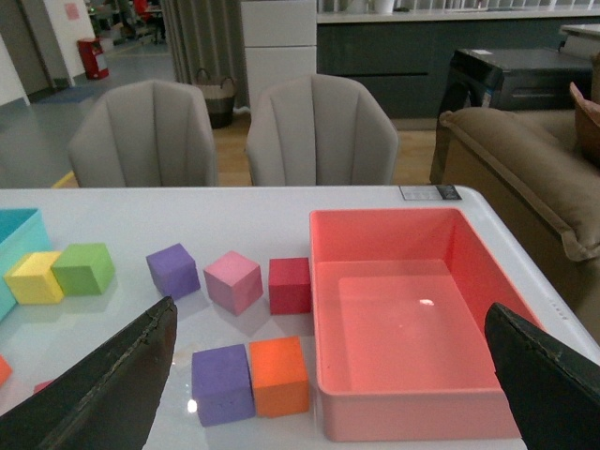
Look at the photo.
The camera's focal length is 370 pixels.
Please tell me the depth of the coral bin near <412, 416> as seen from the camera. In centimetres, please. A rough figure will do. 37 centimetres
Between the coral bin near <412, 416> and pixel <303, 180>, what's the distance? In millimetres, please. 908 millimetres
